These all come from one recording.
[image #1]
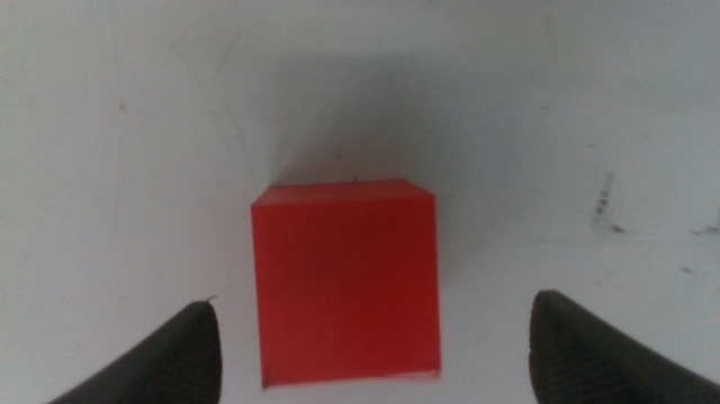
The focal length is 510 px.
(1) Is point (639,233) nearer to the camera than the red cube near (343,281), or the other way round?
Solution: the red cube near (343,281)
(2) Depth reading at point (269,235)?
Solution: 12.7 cm
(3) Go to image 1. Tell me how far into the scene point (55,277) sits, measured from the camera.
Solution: 17.1 cm
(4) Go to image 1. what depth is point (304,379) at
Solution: 13.0 cm
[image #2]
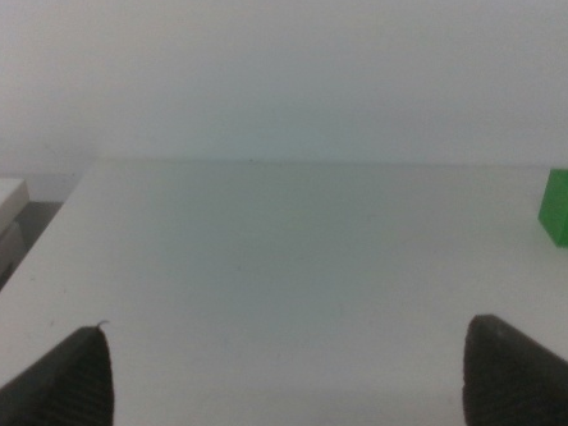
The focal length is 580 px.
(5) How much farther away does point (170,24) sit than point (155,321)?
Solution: 17.8 cm
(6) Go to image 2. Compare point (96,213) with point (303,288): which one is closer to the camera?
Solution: point (303,288)
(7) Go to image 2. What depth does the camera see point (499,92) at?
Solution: 60.9 cm
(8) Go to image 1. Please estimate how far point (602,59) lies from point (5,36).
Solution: 19.5 cm
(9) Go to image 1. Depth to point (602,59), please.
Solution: 17.6 cm
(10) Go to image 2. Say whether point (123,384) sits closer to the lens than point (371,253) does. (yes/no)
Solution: yes
